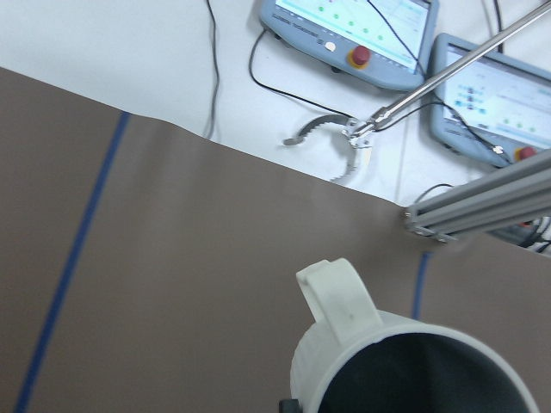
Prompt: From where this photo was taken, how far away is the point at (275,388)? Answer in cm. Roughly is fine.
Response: 45 centimetres

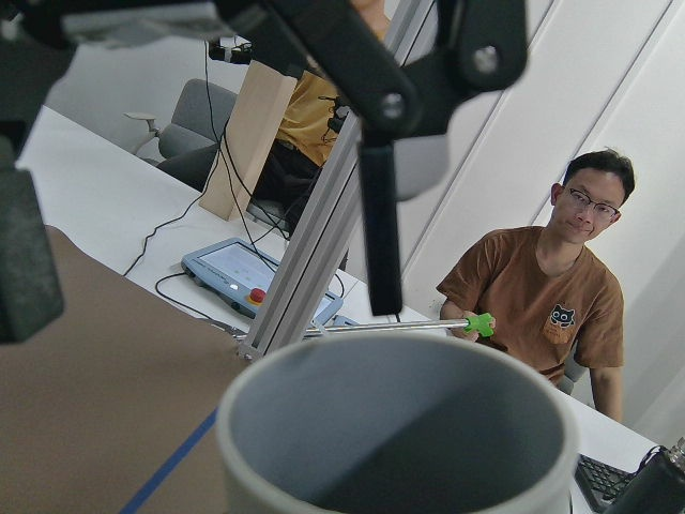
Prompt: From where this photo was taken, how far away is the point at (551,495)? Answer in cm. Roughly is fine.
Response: 10 centimetres

